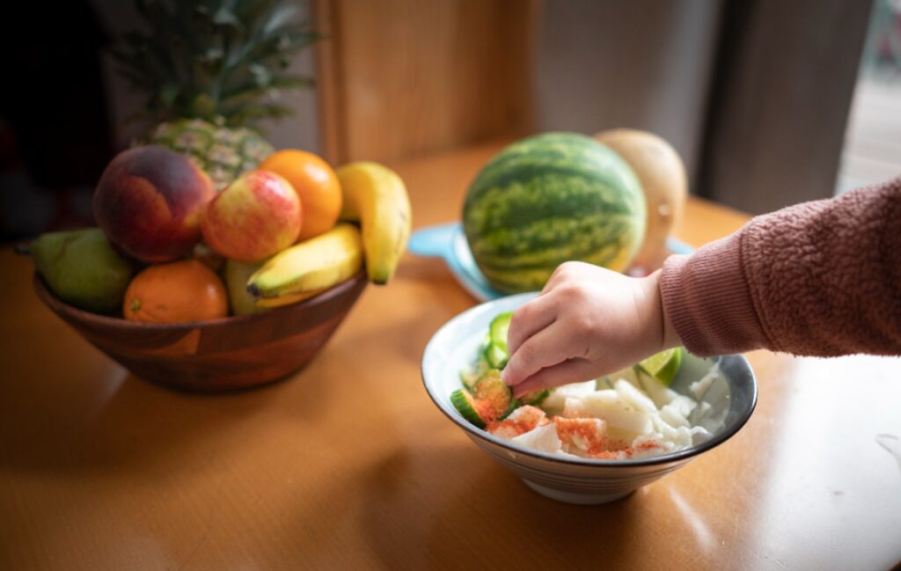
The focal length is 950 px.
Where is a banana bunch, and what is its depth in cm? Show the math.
Location: (342, 241)
Edges: (258, 306), (406, 189)
Size in the image = √((406 - 258)² + (306 - 189)²) = 189 px
Physical size ≈ 16.3 cm
Distance from the camera = focal length × physical size / size in the image = 950 × 16.3 / 189 = 81.9 cm
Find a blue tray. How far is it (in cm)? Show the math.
Location: (464, 260)
Edges: (407, 246), (688, 252)
Size in the image = √((688 - 407)² + (252 - 246)²) = 281 px
Physical size ≈ 31.0 cm
Distance from the camera = focal length × physical size / size in the image = 950 × 31.0 / 281 = 104.8 cm
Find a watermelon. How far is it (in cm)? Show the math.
Location: (552, 210)
Edges: (465, 233), (640, 186)
Size in the image = √((640 - 465)² + (233 - 186)²) = 181 px
Physical size ≈ 17.7 cm
Distance from the camera = focal length × physical size / size in the image = 950 × 17.7 / 181 = 92.9 cm
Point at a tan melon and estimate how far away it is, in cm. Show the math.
Location: (653, 185)
Edges: (639, 130), (662, 260)
Size in the image = √((662 - 639)² + (260 - 130)²) = 132 px
Physical size ≈ 14.4 cm
Distance from the camera = focal length × physical size / size in the image = 950 × 14.4 / 132 = 103.6 cm
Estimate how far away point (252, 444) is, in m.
0.779
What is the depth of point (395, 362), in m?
0.883
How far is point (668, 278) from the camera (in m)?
0.665
